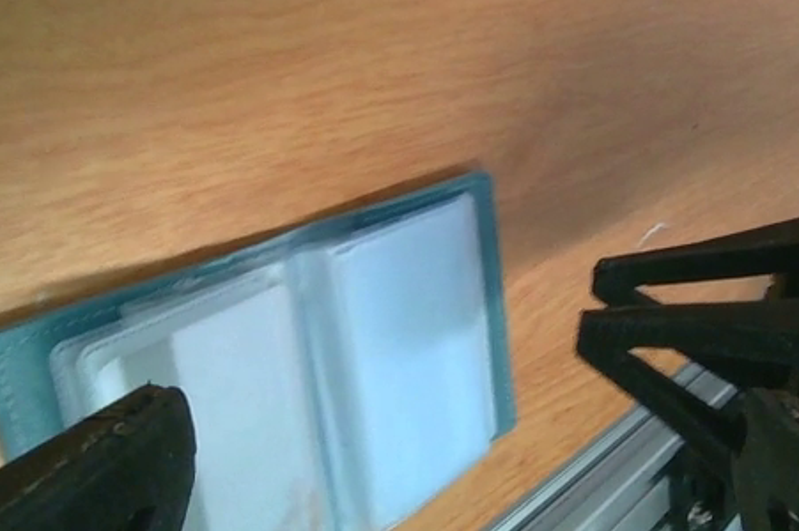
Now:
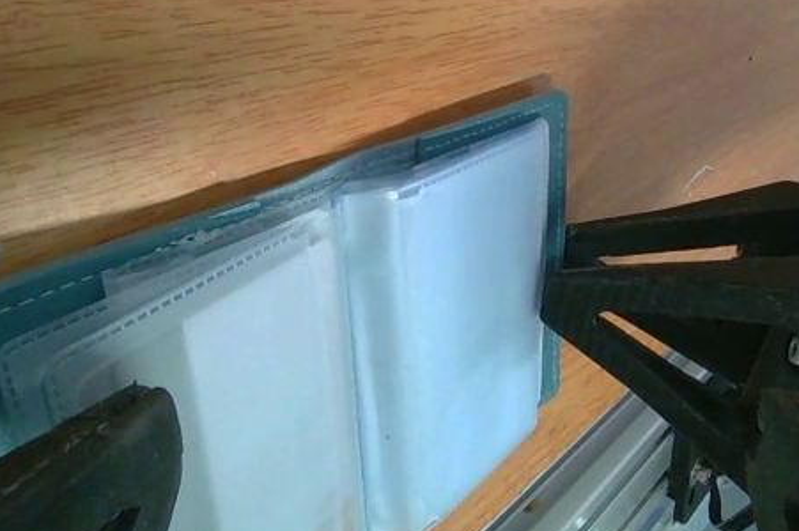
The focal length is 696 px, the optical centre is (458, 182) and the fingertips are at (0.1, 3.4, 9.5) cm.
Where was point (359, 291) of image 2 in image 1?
[316, 326]
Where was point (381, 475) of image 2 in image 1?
[343, 478]
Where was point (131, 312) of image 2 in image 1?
[133, 326]
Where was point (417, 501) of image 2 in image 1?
[376, 505]
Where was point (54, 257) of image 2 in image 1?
[85, 297]
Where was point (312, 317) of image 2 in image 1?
[274, 341]
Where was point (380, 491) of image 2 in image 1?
[343, 492]
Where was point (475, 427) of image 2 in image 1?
[426, 446]
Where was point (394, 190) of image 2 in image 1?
[331, 249]
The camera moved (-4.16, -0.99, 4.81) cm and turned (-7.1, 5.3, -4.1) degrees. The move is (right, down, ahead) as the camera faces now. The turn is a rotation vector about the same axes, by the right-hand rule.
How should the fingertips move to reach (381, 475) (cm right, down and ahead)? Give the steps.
Match in image 1: (343, 478)
Lens distortion: small
Without the rotation = (343, 478) rotated by (7.1, -5.3, 4.1) degrees = (265, 375)
Parallax in x = 265 - 381 = -116 px
Pixels from centre = 265 - 458 = -193 px
Depth = (focal length * move right - pixels from centre * move ahead) / parallax = (696 * (-4.16) - (-193) * 4.81) / (-116) = (-2895.36 - (-928.33)) / (-116) = -1967.03 / (-116) = 17.0 cm
Right of the camera = (x - centre x) * depth / focal length = (381 - 458) * 17.0 / 696 = -1.9 cm
Down from the camera = (y - centre y) * depth / focal length = (475 - 182) * 17.0 / 696 = 7.2 cm
Offset = (right, down, depth) - fingertips = (-1.9, 7.2, 17.0) - (0.1, 3.4, 9.5) = (-2.0, 3.8, 7.5) cm
Between the fingers? no
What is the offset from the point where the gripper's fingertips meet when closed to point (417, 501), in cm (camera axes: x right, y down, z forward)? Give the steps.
Match in image 1: (376, 505)
Lens distortion: small
Without the rotation = (376, 505) rotated by (7.1, -5.3, 4.1) degrees = (296, 401)
Parallax in x = 296 - 417 = -121 px
Pixels from centre = 296 - 458 = -162 px
Depth = (focal length * move right - pixels from centre * move ahead) / parallax = (696 * (-4.16) - (-162) * 4.81) / (-121) = (-2895.36 - (-779.22)) / (-121) = -2116.14 / (-121) = 17.5 cm
Right of the camera = (x - centre x) * depth / focal length = (417 - 458) * 17.5 / 696 = -1.0 cm
Down from the camera = (y - centre y) * depth / focal length = (501 - 182) * 17.5 / 696 = 8.0 cm
Offset = (right, down, depth) - fingertips = (-1.0, 8.0, 17.5) - (0.1, 3.4, 9.5) = (-1.1, 4.6, 8.0) cm
Between the fingers? no
